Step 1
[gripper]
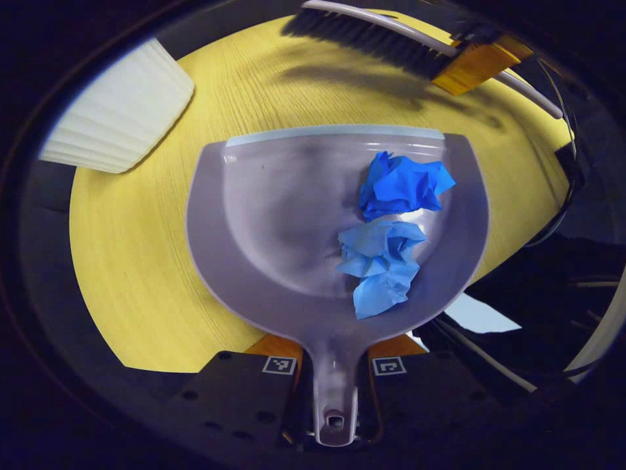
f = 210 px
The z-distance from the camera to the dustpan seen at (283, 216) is 13.0cm.
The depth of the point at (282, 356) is 8.5cm.
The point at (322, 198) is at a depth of 12.7cm.
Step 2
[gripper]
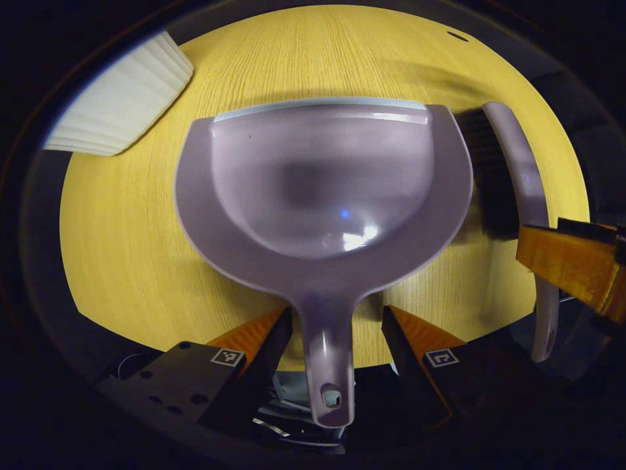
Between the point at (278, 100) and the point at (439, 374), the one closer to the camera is the point at (439, 374).
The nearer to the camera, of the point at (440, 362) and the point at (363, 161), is the point at (440, 362).
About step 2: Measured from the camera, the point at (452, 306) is 14.0cm away.
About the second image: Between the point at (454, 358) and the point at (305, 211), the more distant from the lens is the point at (305, 211).
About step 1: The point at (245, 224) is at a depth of 13.3cm.
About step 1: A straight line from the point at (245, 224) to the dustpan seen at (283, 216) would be 2.7cm long.
